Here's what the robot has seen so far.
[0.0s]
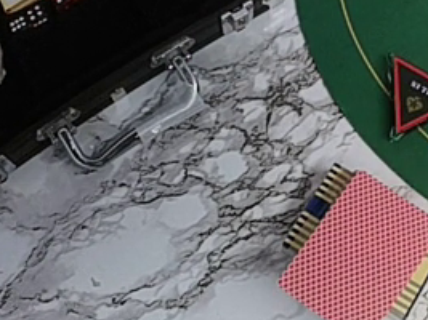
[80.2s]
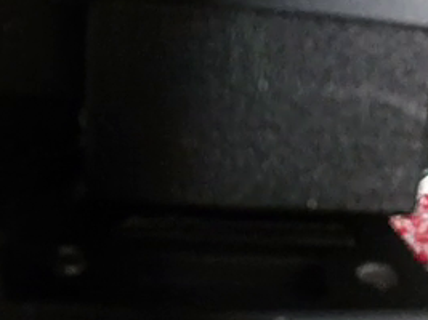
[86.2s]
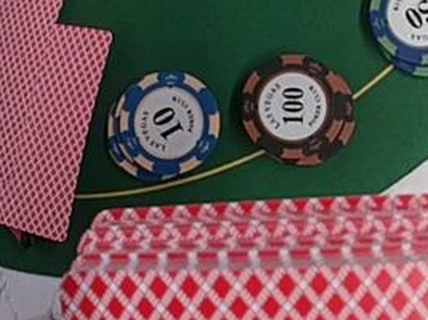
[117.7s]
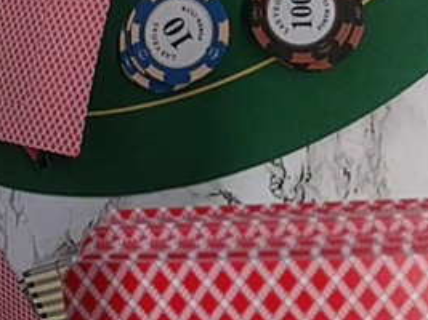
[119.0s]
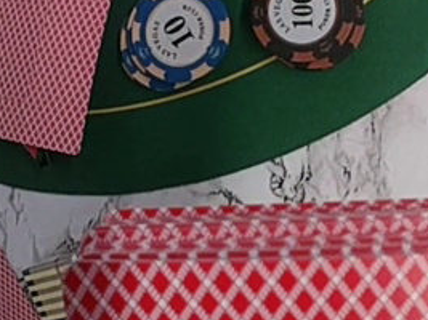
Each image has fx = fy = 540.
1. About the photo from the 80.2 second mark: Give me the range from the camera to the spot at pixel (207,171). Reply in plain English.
4.1 centimeters.
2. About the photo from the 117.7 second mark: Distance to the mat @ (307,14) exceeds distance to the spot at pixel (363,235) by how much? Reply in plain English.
The gap is 13.1 centimeters.
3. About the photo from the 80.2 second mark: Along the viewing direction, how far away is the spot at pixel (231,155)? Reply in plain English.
About 4.1 centimeters.
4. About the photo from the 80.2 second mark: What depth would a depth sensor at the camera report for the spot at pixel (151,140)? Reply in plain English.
4.2 centimeters from the camera.
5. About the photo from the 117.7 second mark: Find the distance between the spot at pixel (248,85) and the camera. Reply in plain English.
Maybe 21.6 centimeters.
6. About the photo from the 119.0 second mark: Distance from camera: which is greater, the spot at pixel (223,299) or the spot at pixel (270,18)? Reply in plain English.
The spot at pixel (270,18) is more distant.
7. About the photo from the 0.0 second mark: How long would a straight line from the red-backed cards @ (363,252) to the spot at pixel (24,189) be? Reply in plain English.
Close to 24.2 centimeters.
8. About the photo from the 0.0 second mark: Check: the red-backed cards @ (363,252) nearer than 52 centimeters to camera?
Yes.
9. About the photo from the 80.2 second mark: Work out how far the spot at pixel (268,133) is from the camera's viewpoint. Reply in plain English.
4.1 centimeters, roughly.
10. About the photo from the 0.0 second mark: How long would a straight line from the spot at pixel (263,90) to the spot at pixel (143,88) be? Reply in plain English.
approx 8.9 centimeters
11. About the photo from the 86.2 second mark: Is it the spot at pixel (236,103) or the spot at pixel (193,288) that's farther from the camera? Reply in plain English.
I'd go with the spot at pixel (236,103).
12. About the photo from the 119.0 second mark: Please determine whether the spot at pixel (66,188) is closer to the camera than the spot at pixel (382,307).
No.
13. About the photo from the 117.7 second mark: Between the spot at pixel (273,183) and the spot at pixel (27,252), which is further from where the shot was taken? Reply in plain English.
The spot at pixel (27,252) is the farther one.
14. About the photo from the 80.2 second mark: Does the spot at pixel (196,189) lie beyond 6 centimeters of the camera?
No.
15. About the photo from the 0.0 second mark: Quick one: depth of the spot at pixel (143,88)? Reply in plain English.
That's 39.9 centimeters.
